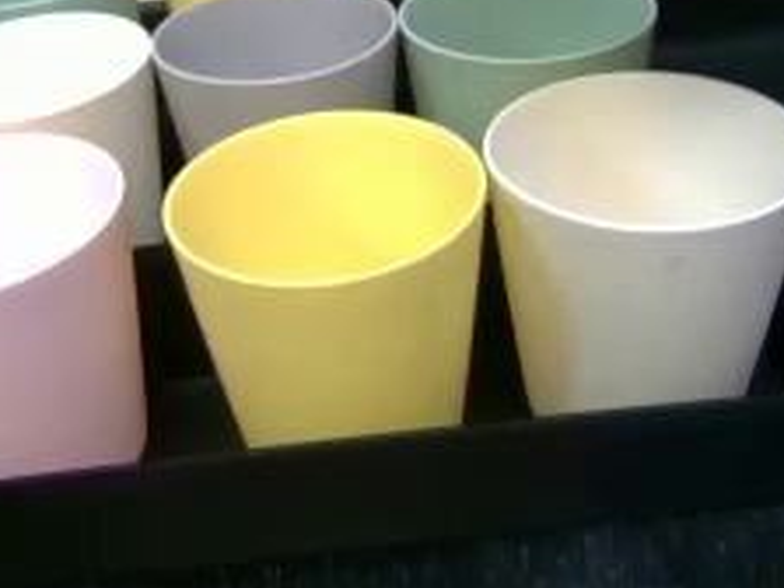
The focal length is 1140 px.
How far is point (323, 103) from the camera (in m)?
0.33
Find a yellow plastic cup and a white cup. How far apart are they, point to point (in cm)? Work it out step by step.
Yellow plastic cup: at (327, 208), depth ~ 29.9 cm
White cup: at (652, 166), depth ~ 29.2 cm
Difference in the image plane ~ 8.5 cm
Depth difference = 29.9 - 29.2 = 0.7 cm
Distance = sqrt(difference in the image plane**2 + depth difference**2) = sqrt(8.5**2 + 0.7**2) = 8.5 cm
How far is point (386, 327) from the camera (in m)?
0.25
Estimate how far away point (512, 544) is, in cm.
28.7
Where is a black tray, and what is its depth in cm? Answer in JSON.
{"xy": [208, 505], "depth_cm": 27.2}
